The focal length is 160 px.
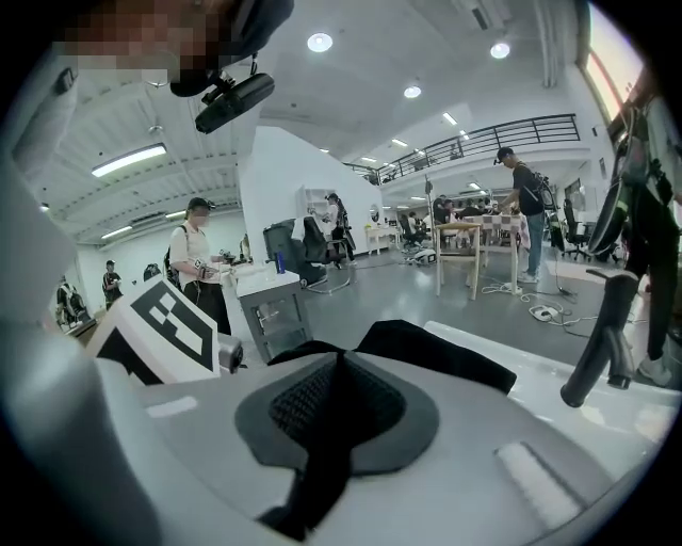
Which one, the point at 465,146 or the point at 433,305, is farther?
the point at 465,146

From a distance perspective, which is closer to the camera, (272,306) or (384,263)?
(272,306)

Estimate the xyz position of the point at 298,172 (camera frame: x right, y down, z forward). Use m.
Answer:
(-0.923, -2.260, 3.239)

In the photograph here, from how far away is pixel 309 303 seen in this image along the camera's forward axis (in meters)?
1.906

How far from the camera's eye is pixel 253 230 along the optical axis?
2.425 metres

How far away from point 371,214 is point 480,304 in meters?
4.061

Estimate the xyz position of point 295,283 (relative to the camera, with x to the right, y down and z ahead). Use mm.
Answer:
(-292, 70, 1043)

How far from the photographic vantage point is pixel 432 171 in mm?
4597

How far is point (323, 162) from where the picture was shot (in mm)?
3571

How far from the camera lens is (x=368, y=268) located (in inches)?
122.61

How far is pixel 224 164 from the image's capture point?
2246 mm

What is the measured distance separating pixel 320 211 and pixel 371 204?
1.857m

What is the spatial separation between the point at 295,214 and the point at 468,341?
3.597 m

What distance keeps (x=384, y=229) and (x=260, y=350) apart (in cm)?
441.7

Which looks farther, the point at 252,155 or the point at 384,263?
the point at 384,263

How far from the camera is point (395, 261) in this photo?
3.289 meters

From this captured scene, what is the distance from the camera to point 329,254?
2.011 meters

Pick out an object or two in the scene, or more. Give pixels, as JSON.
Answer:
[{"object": "black curved handle", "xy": [607, 342]}]
